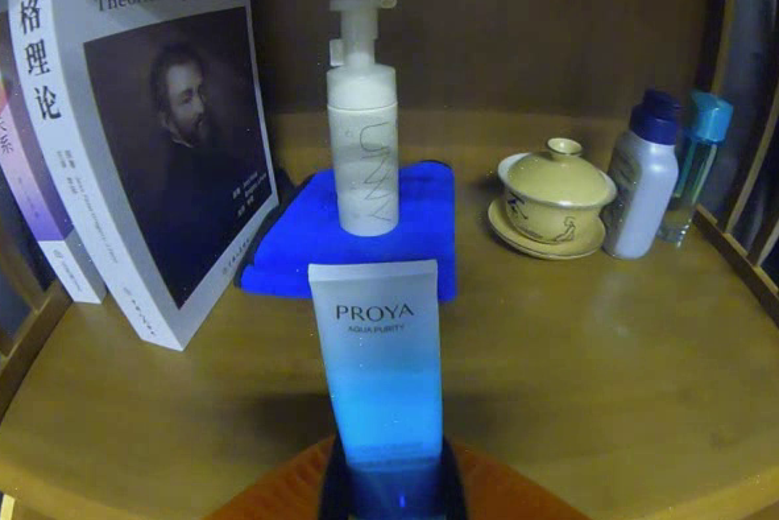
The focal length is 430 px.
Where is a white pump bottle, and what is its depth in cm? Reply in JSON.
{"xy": [363, 123], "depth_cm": 23.8}
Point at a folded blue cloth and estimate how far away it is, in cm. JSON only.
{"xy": [311, 240], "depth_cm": 27.7}
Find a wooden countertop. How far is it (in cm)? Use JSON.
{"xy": [593, 390], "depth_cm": 20.6}
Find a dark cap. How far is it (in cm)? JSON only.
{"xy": [658, 115], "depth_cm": 22.4}
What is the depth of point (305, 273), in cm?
26.3
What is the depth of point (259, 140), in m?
0.292
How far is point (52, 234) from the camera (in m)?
0.210
